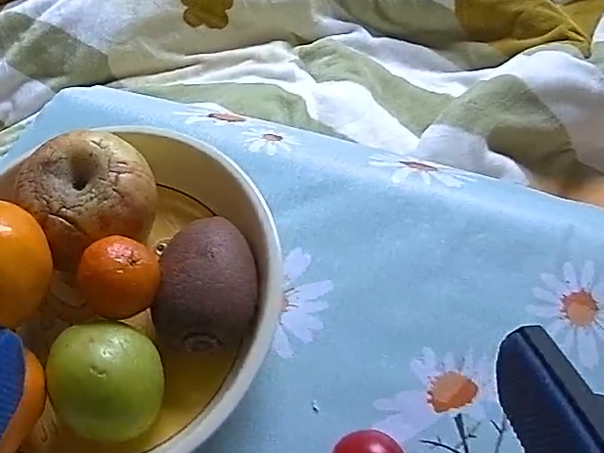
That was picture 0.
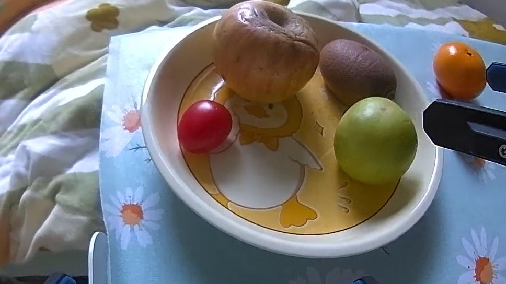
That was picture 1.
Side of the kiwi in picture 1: right.
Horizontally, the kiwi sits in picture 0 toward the left.
